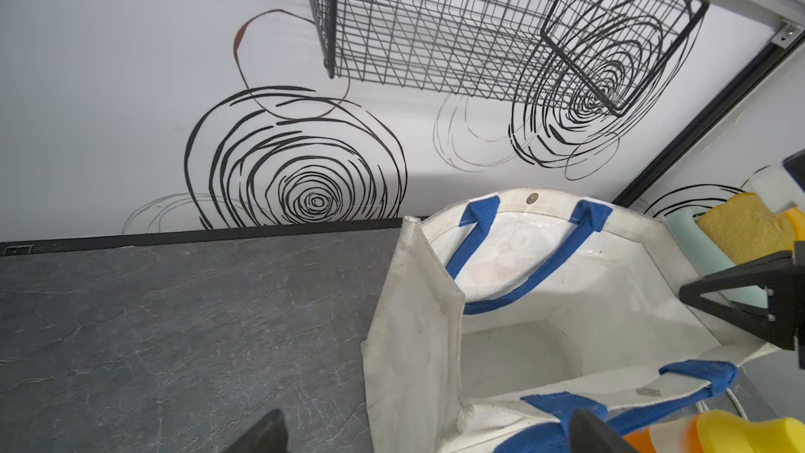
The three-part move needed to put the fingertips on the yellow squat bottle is 0.230 metres to the right, 0.152 metres down and 0.081 metres forward.
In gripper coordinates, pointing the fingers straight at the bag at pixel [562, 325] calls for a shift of 0.202 metres to the right and 0.209 metres down.
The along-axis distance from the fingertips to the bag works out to 0.289 metres.
